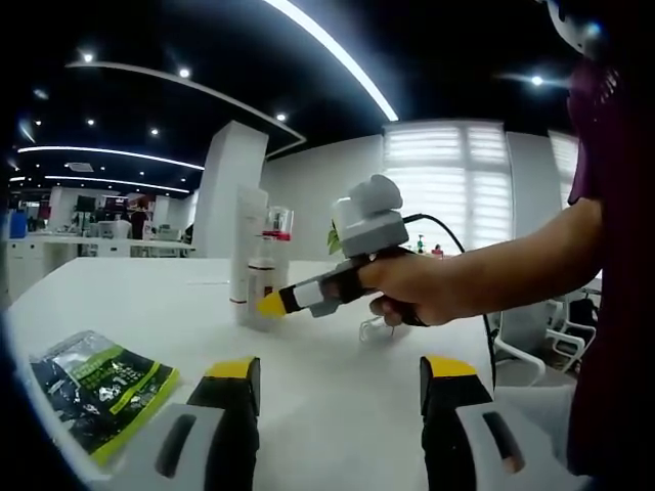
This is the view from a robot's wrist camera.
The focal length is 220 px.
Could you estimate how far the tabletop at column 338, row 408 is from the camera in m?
0.13 m

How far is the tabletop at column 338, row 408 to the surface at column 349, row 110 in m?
3.22 m

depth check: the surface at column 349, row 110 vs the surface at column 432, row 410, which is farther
the surface at column 349, row 110

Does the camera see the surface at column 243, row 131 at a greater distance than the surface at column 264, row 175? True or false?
false

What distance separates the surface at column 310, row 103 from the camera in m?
2.38 m

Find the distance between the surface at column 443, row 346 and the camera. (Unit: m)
0.24 m

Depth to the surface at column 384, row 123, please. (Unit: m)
2.63 m

